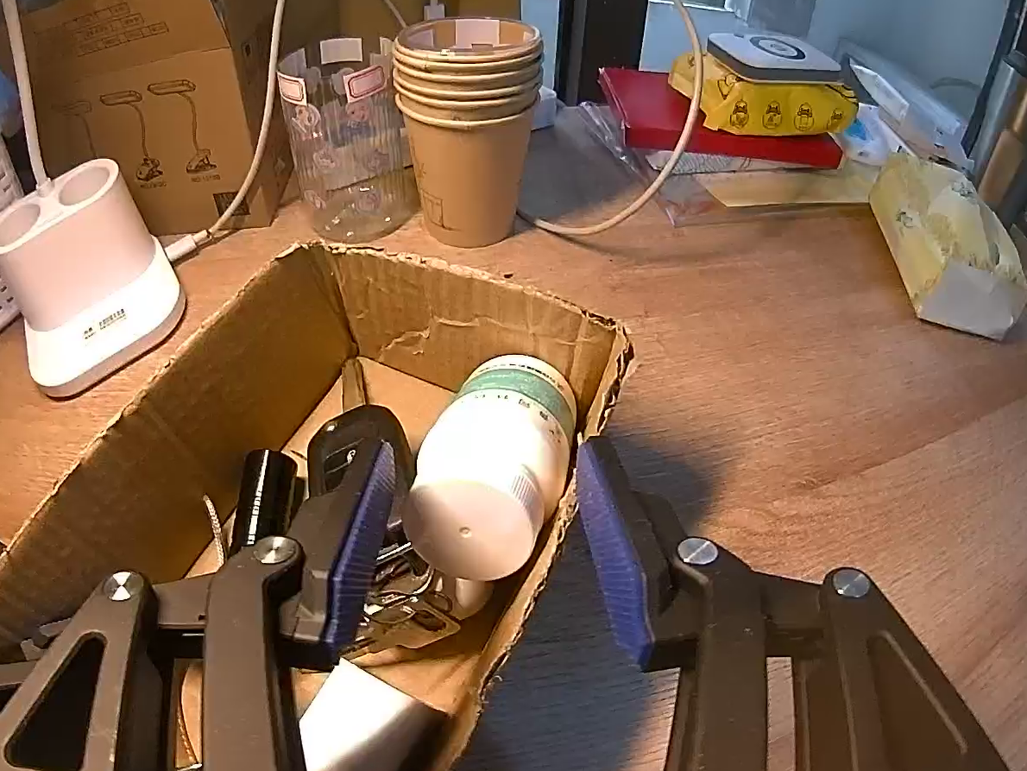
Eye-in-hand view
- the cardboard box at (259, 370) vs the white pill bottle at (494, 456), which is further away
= cardboard box
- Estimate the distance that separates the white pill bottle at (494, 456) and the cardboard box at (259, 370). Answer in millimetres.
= 107
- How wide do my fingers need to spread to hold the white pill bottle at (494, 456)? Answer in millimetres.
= 38
